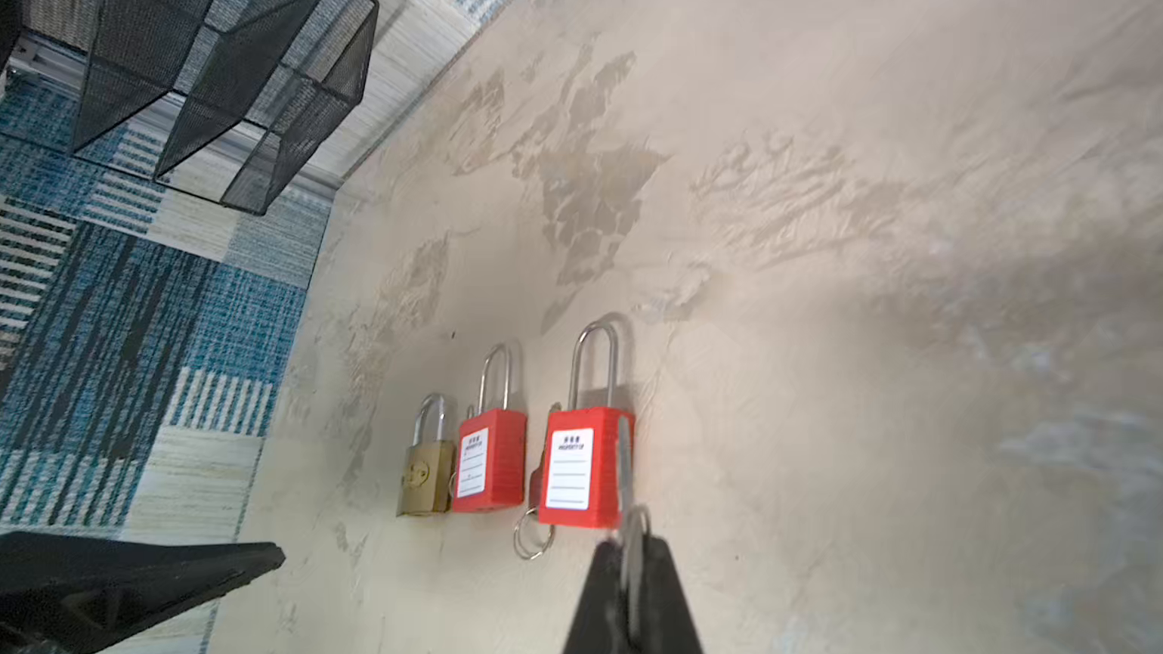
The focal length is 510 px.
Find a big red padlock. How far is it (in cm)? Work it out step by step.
Location: (580, 460)
Edges: (576, 526), (605, 321)
Size in pixels = √((605 − 576)² + (526 − 321)²) = 207 px
Real size ≈ 9.3 cm
Distance from the camera = focal length × real size / size in pixels = 510 × 9.3 / 207 = 22.9 cm
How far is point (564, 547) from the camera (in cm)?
23.8
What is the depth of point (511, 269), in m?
0.34
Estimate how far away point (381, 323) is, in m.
0.48
